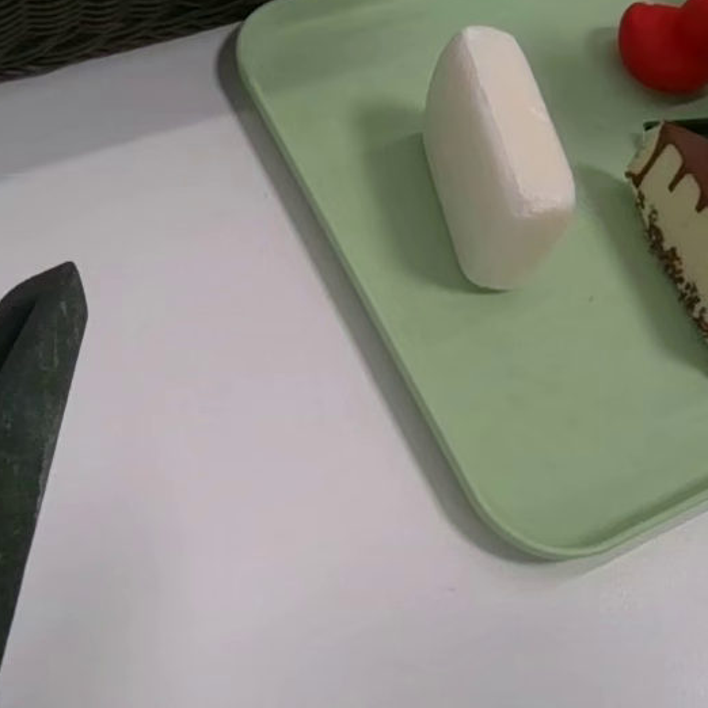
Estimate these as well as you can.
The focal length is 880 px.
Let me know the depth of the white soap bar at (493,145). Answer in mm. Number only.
303
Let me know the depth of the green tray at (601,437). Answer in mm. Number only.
316
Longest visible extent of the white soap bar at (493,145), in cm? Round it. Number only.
9
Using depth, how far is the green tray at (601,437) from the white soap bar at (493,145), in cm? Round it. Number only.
11
